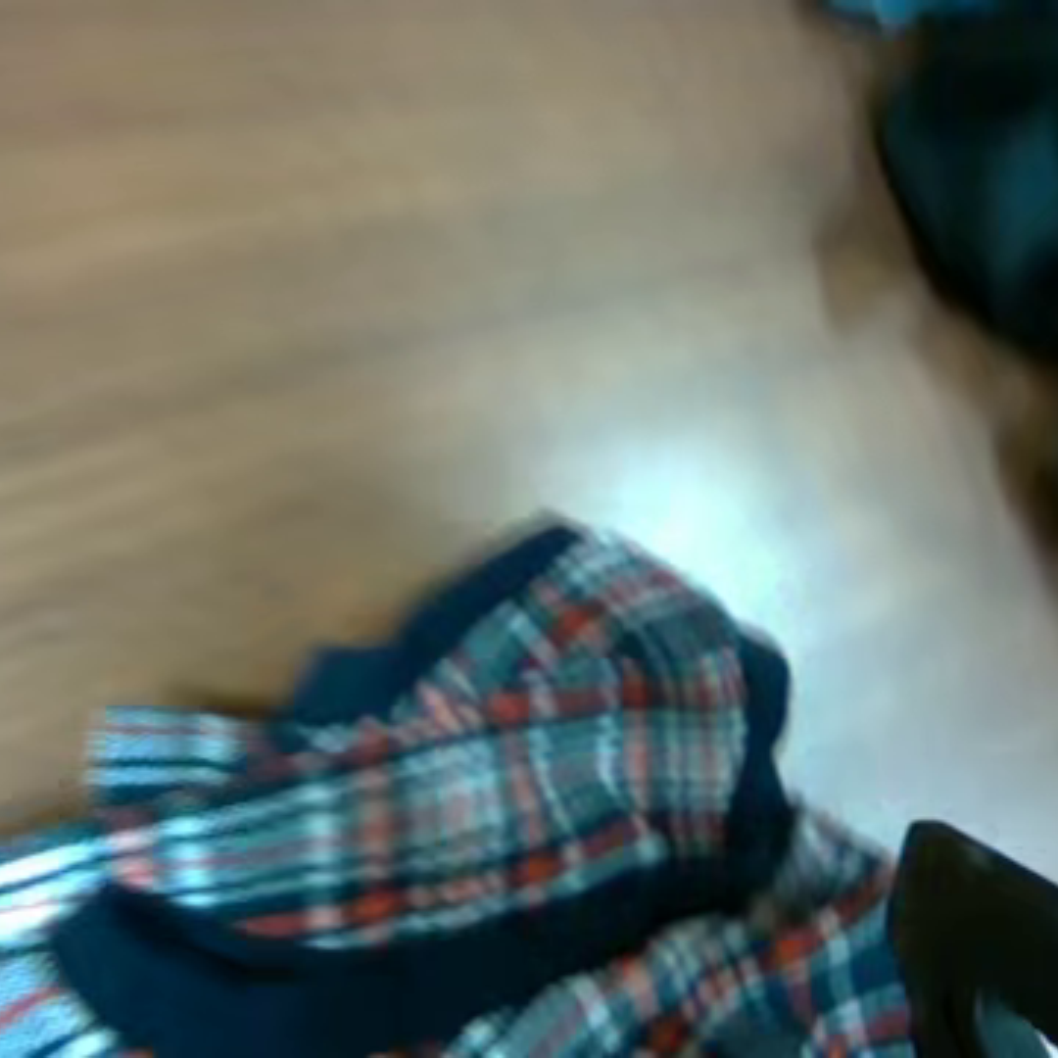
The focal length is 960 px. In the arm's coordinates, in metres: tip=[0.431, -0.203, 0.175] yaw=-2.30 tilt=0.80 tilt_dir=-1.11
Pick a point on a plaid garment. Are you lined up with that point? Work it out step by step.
Plaid garment: pixel (407, 824)
Spot straight below the gripper: (218, 824)
Error right in the picture ≈ 0.044 m
Error up in the picture ≈ 0.000 m
Picture right, in the arm's axes = (cos(yaw), sin(yaw)) = (cos(-2.30), sin(-2.30)) = (-0.666, -0.746)
Picture up, in the arm's axes = (-sin(yaw), cos(yaw)) = (0.746, -0.666)
Move = error right * picture right + error up * picture up = 0.044 * (-0.666, -0.746) + 0.000 * (0.746, -0.666) = (-0.029, -0.033) m
New position = tip + move = (0.431, -0.203) + (-0.029, -0.033) = (0.402, -0.236) m
Length of the move = sqrt((-0.029)^2 + (-0.033)^2) = 0.044 m
Lined up (within 0.02 m)? 0.044 >= 0.02, so no
